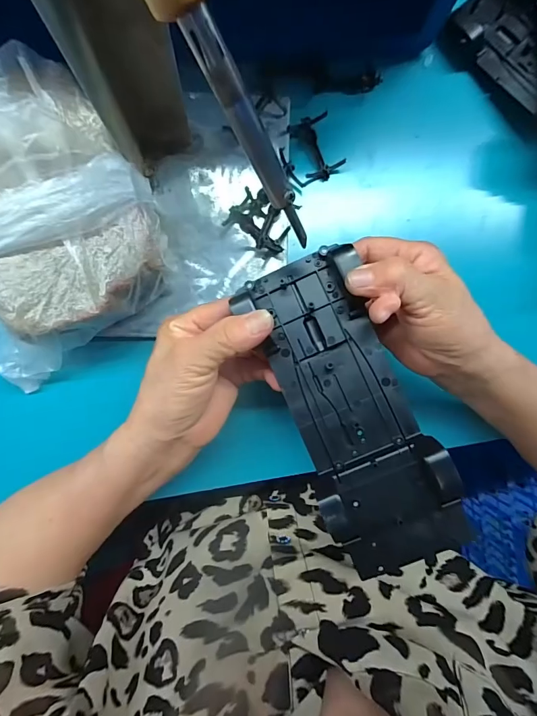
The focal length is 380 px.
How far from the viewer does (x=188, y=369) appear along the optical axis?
216 millimetres

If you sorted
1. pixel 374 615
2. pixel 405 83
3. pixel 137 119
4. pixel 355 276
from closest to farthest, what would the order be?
1. pixel 355 276
2. pixel 374 615
3. pixel 137 119
4. pixel 405 83

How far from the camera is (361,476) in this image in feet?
0.75

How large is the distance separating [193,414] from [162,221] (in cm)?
16.8

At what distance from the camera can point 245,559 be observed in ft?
0.95

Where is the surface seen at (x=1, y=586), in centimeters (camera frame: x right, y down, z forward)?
(-17.5, 15.0, 24.6)

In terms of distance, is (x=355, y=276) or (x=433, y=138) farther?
(x=433, y=138)

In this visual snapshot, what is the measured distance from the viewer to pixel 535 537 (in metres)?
0.30

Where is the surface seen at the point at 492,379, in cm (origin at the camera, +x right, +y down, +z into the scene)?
(14.3, 1.4, 24.1)

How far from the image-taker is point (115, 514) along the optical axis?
26.0cm

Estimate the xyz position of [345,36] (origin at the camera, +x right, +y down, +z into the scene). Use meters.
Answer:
(0.068, -0.288, 0.335)

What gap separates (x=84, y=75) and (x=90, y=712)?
0.33 meters

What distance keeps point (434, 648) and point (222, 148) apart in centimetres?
36.7

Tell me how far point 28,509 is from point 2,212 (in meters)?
0.20

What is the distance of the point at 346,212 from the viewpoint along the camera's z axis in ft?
1.06

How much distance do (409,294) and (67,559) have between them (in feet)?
0.95

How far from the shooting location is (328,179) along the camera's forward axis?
321 mm

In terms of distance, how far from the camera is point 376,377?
23.3cm

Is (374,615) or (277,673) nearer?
(277,673)

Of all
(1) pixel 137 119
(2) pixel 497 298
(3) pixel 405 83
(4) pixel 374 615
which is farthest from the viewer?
(2) pixel 497 298

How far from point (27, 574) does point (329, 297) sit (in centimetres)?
27.1

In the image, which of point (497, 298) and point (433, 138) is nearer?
point (433, 138)

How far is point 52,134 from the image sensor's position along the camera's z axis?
0.745 ft
